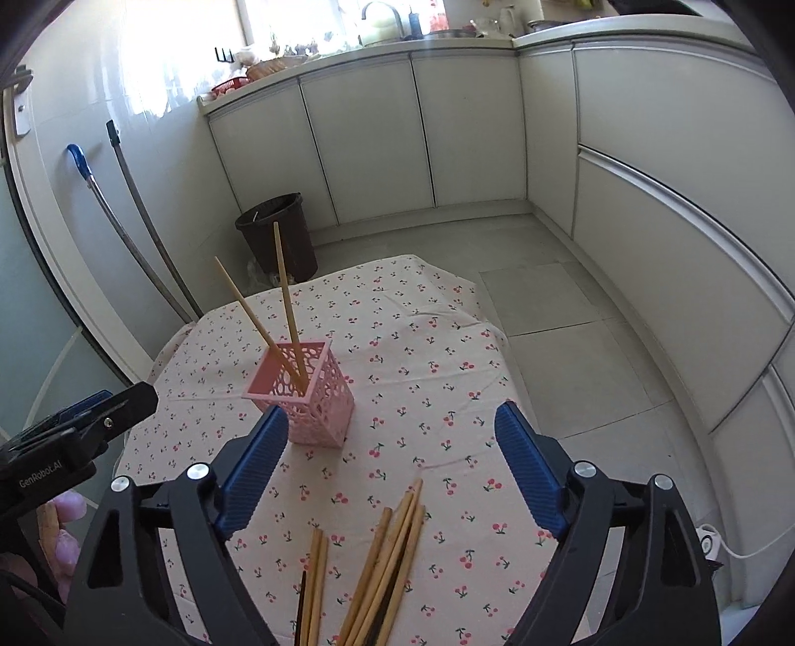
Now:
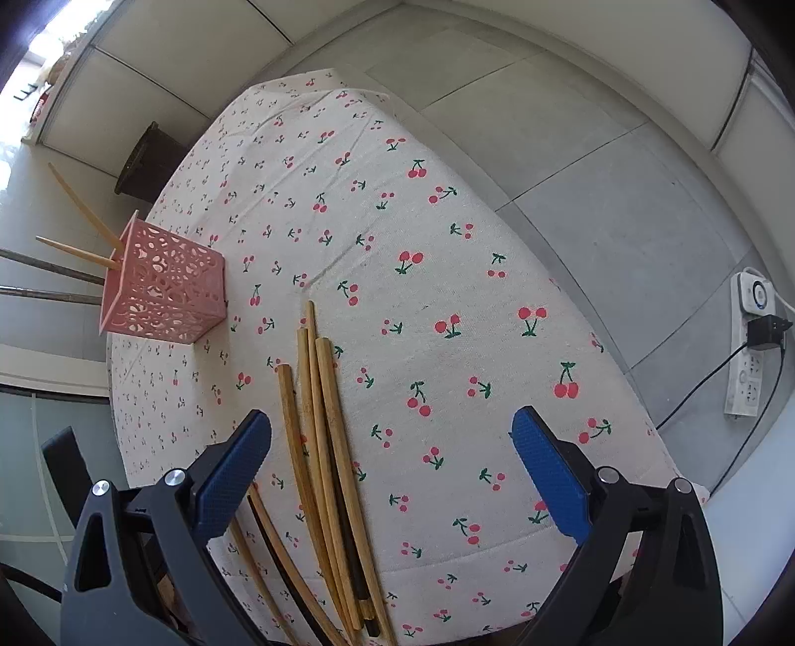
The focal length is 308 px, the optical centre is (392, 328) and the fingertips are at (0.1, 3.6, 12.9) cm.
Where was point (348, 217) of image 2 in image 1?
[466, 440]
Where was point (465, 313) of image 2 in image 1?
[512, 524]
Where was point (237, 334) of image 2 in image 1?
[348, 466]
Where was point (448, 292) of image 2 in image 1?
[507, 510]
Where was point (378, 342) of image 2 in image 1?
[456, 521]
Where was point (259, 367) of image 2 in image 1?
[360, 498]
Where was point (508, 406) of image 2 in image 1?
[514, 576]
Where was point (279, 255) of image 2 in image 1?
[407, 435]
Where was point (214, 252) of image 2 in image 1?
[352, 396]
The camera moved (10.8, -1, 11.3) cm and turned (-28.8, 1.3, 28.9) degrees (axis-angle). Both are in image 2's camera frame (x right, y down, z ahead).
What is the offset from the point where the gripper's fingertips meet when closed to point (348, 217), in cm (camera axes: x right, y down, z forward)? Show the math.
Same point in image 1: (466, 440)
Lens distortion: too large to triangulate
Estimated depth ≈ 19.6 cm
Right of the camera ≈ -2.9 cm
Down from the camera ≈ -7.5 cm
From the fingertips = (right, down, depth) − fingertips = (-2.9, -7.5, 19.6) − (0.1, 3.6, 12.9) = (-3.0, -11.1, 6.7) cm
Between the fingers? no
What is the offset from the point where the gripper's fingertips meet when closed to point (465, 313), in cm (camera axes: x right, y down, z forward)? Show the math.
Same point in image 1: (512, 524)
Lens distortion: too large to triangulate
Estimated depth ≈ 15.5 cm
Right of the camera = (x − centre x) × depth ÷ focal length = (465 − 392) × 15.5 ÷ 308 = 3.7 cm
Down from the camera = (y − centre y) × depth ÷ focal length = (313 − 328) × 15.5 ÷ 308 = -0.8 cm
From the fingertips = (right, down, depth) − fingertips = (3.7, -0.8, 15.5) − (0.1, 3.6, 12.9) = (3.6, -4.4, 2.6) cm
Between the fingers? no
